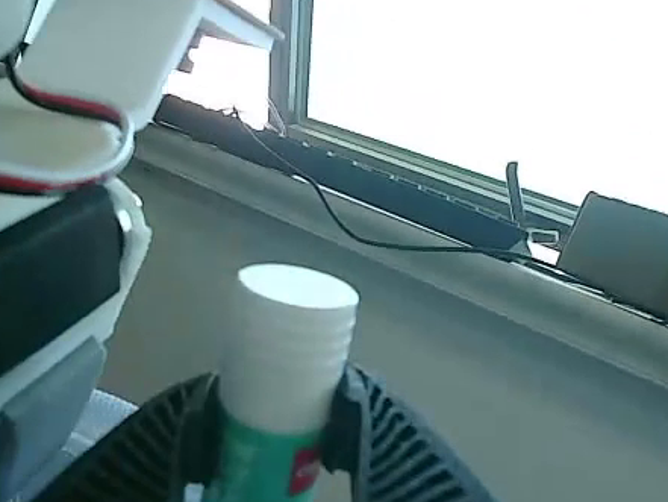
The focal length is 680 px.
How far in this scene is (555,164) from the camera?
84.7 centimetres

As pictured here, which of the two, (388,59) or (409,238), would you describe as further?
(388,59)

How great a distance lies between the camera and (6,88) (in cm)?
13.4

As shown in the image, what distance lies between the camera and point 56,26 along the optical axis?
153 mm

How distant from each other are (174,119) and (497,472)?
33.7cm

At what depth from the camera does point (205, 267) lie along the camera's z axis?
52.5 cm

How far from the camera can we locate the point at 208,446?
0.374ft

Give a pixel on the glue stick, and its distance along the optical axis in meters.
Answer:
(273, 393), 0.111 meters

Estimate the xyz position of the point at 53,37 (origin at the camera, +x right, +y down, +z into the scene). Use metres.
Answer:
(-0.063, -0.048, 0.152)

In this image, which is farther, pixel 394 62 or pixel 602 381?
pixel 394 62

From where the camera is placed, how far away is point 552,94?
822 mm

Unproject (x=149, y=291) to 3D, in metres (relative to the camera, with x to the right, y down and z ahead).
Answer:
(-0.150, 0.033, 0.547)

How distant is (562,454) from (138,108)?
346mm

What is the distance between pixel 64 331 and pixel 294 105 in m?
0.915

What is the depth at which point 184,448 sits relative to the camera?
0.105m

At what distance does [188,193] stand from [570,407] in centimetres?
31.6

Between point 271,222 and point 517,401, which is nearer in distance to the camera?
point 517,401

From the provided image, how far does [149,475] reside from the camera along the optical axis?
9.5cm
